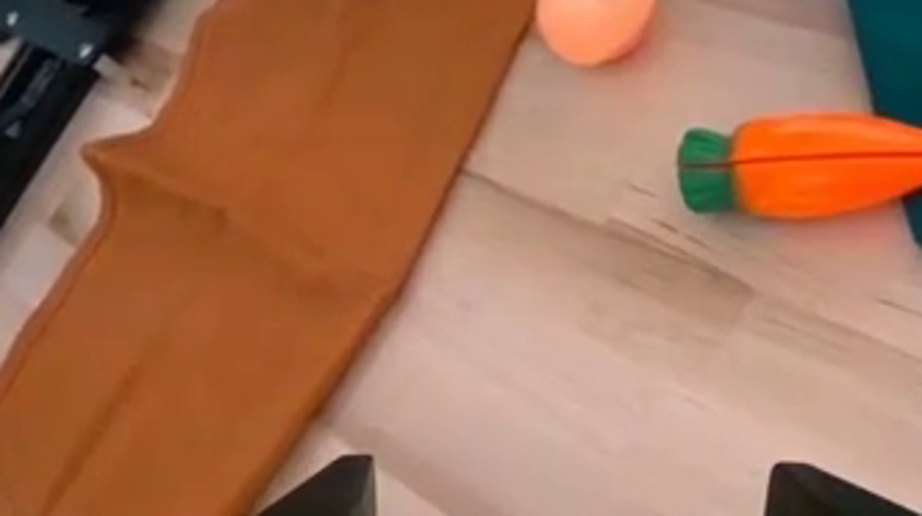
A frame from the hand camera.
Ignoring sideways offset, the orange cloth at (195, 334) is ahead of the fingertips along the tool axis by 0.35 metres.
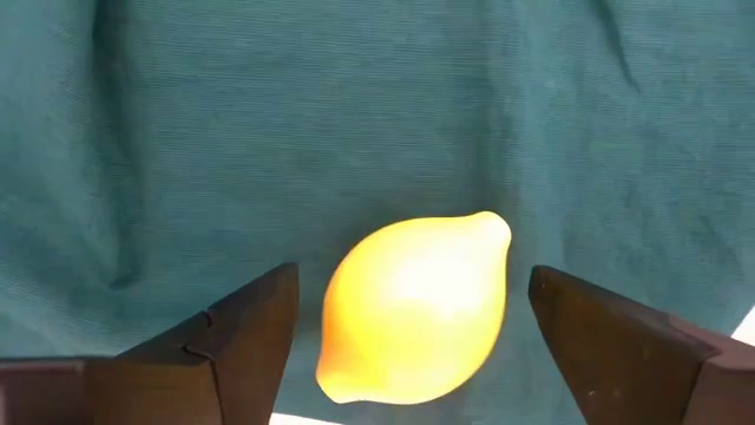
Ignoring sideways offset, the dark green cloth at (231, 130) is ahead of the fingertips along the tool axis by 0.01 metres.
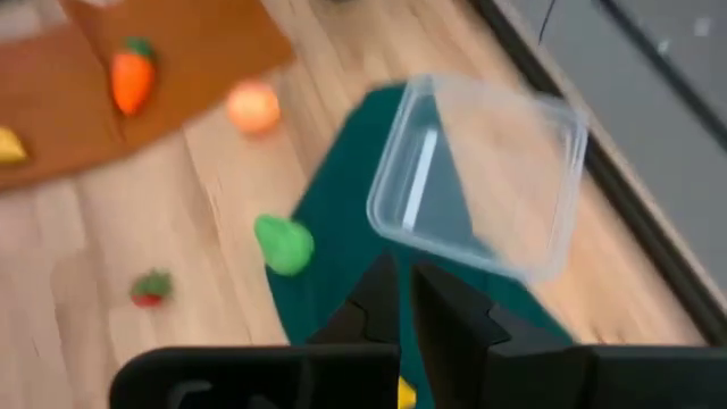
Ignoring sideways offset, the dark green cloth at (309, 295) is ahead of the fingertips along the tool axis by 0.21 metres.
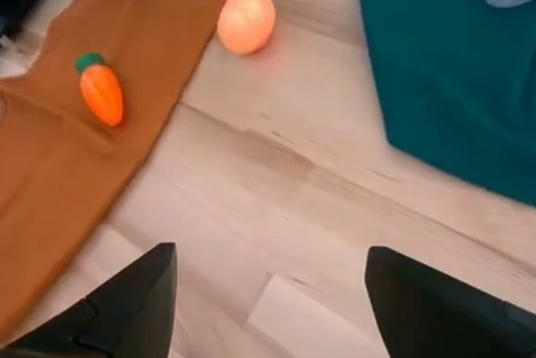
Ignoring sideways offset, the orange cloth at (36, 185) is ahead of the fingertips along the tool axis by 0.34 metres.
